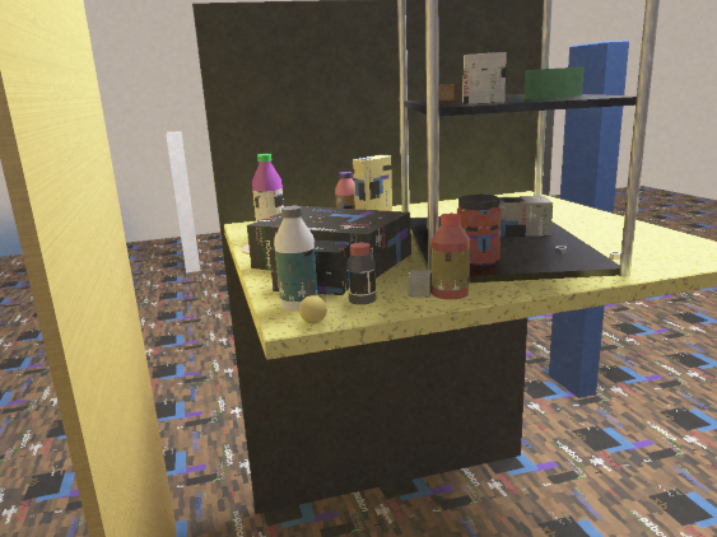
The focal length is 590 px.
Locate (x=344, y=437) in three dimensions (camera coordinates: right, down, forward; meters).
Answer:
(-0.043, 0.516, 1.782)

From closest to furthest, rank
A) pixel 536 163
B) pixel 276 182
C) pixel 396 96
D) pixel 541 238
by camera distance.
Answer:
pixel 541 238
pixel 276 182
pixel 536 163
pixel 396 96

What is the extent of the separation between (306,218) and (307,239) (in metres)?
0.262

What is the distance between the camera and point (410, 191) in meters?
1.624

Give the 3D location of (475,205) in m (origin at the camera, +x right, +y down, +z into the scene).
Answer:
(0.196, -0.105, 0.990)

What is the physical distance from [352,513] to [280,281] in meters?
1.136

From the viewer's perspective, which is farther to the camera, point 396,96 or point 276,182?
point 396,96

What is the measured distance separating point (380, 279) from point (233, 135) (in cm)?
65.5

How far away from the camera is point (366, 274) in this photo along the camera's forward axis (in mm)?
889

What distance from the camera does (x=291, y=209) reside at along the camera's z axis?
860 mm

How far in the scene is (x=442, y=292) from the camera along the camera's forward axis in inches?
35.70

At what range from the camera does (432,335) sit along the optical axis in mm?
1771

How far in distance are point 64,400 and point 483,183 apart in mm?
1267

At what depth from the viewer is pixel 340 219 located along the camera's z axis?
109.6cm

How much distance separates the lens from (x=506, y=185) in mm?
1702

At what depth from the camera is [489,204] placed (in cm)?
98.9

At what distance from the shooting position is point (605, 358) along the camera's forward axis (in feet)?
8.757

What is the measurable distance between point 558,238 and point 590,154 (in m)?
1.076

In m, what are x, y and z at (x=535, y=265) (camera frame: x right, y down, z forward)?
(0.303, -0.005, 1.013)

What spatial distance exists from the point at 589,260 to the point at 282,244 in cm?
53.7

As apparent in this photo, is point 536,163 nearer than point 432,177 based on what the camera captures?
No

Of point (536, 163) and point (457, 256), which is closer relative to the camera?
point (457, 256)

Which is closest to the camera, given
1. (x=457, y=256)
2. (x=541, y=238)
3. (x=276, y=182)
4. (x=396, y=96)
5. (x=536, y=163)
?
(x=457, y=256)
